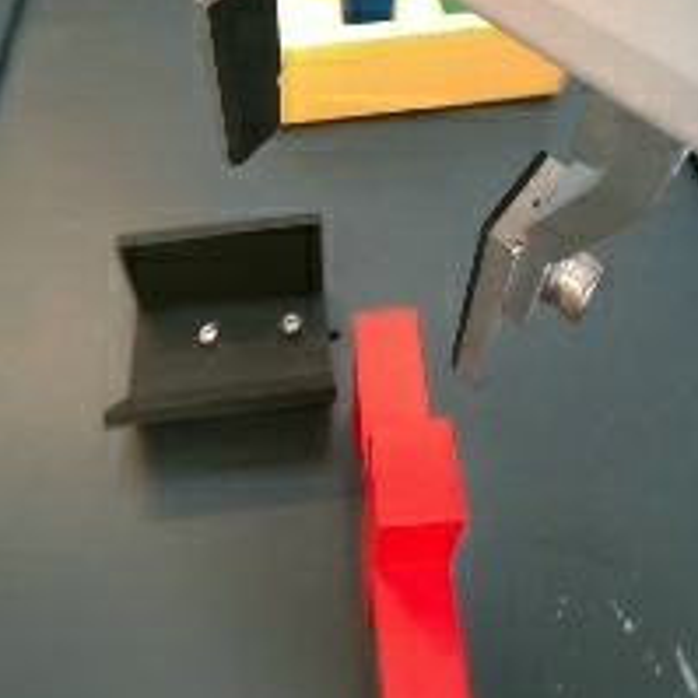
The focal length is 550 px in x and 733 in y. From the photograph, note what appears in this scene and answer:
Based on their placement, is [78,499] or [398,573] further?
[78,499]

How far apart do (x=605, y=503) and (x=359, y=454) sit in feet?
0.437

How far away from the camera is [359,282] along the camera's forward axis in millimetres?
361

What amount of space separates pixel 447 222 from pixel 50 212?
11.17 inches

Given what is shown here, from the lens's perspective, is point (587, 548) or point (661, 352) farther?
point (661, 352)

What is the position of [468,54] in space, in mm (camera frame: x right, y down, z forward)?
(87, -162, 404)

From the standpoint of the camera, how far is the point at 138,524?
0.947ft

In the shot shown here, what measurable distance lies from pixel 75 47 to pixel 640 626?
1.722ft

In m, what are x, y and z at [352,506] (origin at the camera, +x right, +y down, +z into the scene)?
(0.002, 0.064, 0.296)

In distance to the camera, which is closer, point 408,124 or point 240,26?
point 240,26

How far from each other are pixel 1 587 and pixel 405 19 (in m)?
0.367

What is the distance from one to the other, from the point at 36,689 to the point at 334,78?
1.112 ft

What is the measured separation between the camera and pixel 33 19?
1.590 ft

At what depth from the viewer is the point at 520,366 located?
13.19 inches

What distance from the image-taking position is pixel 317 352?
32.9 centimetres

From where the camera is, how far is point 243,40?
0.156 meters

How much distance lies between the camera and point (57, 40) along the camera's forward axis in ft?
1.545

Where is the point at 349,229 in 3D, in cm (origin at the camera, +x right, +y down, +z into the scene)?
(0.0, -6.2, 38.0)

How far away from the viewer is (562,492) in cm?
30.1

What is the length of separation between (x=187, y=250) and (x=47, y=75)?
24.8 centimetres

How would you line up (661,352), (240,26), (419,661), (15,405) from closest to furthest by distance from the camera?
(240,26), (419,661), (15,405), (661,352)

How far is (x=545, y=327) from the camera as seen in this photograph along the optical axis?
34.7 cm

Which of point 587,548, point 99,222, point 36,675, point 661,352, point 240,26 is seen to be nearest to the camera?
point 240,26
